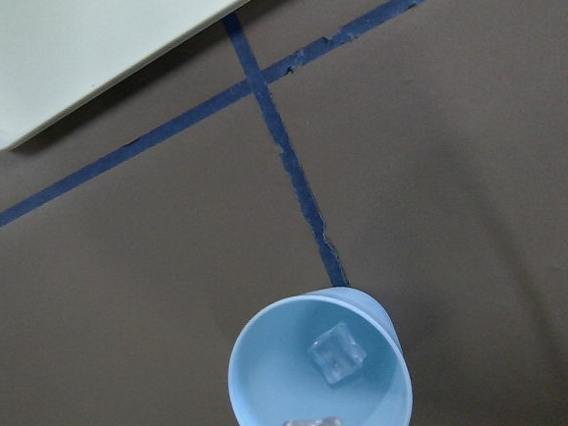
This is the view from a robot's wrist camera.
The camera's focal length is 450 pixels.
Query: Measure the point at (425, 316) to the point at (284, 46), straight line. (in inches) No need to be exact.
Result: 7 in
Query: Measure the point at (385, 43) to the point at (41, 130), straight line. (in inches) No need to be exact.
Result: 9 in
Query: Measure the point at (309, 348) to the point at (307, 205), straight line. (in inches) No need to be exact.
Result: 3 in
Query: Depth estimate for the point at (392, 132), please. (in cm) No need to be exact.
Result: 26 cm
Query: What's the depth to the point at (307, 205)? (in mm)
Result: 271 mm
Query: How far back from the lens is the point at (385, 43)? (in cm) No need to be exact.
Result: 26 cm
